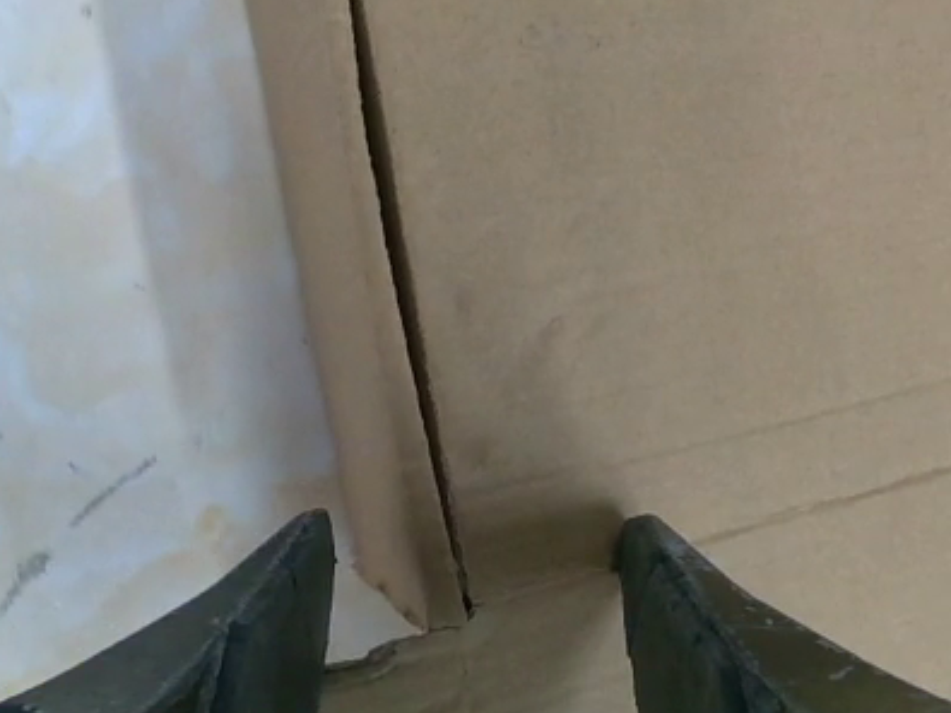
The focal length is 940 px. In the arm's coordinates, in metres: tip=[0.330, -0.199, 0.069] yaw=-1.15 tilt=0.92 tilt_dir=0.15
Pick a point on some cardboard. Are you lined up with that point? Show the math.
Cardboard: at (798, 167)
Spot straight below the gripper: (487, 541)
Offset right in the image ≈ 0.057 m
Offset up in the image ≈ 0.063 m
Image right, in the arm's axes = (cos(yaw), sin(yaw)) = (cos(-1.15), sin(-1.15)) = (0.408, -0.913)
Image up, in the arm's axes = (-sin(yaw), cos(yaw)) = (0.913, 0.408)
Move = offset right × image right + offset up × image up = 0.057 × (0.408, -0.913) + 0.063 × (0.913, 0.408) = (0.081, -0.026) m
New position = tip + move = (0.330, -0.199) + (0.081, -0.026) = (0.411, -0.225) m
Length of the move = √(0.081² + (-0.026)²) = 0.085 m
Lined up (within 0.02 m)? 0.085 ≥ 0.02, so no
